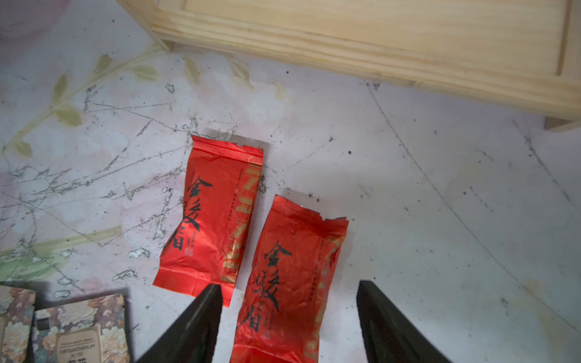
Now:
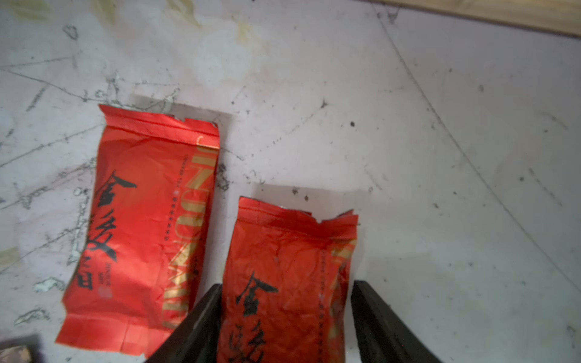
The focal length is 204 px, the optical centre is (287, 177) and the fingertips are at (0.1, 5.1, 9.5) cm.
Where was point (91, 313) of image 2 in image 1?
[175, 268]
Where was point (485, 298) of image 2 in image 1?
[441, 276]
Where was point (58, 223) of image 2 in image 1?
[150, 210]
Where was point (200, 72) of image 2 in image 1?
[251, 116]
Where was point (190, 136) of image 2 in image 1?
[244, 156]
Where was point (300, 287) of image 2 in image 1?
[305, 255]
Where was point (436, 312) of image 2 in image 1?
[407, 284]
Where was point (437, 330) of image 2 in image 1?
[408, 297]
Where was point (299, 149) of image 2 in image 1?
[314, 167]
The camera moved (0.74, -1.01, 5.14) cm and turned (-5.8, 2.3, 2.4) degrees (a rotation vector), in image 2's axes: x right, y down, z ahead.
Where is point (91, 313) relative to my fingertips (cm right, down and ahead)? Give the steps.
In image 1: (175, 268)
Lens distortion: small
Corrected for the turn = (175, 268) rotated by (5.8, -2.3, -2.4) degrees = (172, 251)
Disparity in x = 172 - 91 = 81 px
Pixels from centre = 172 - 287 = -115 px
Depth = (focal length * move right - pixels from centre * move ahead) / disparity = (204 * 0.74 - (-115) * 5.14) / 81 = (150.96 - (-591.1)) / 81 = 742.06 / 81 = 9.2 cm
Right of the camera: about -8.9 cm
Down from the camera: about 5.7 cm
From the fingertips = (right, down, depth) - fingertips = (-8.9, 5.7, 9.2) - (0.1, 5.1, 9.5) = (-9.0, 0.6, -0.3) cm
Would the fingertips close on that exact spot? no
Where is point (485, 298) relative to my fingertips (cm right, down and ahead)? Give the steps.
In image 1: (441, 276)
Lens distortion: small
Corrected for the turn = (441, 276) rotated by (5.8, -2.3, -2.4) degrees = (426, 243)
Disparity in x = 426 - 485 = -59 px
Pixels from centre = 426 - 287 = 139 px
Depth = (focal length * move right - pixels from centre * move ahead) / disparity = (204 * 0.74 - 139 * 5.14) / (-59) = (150.96 - 714.46) / (-59) = -563.5 / (-59) = 9.6 cm
Right of the camera: about 9.4 cm
Down from the camera: about 5.3 cm
From the fingertips = (right, down, depth) - fingertips = (9.4, 5.3, 9.6) - (0.1, 5.1, 9.5) = (9.3, 0.2, 0.1) cm
Would the fingertips close on that exact spot? no
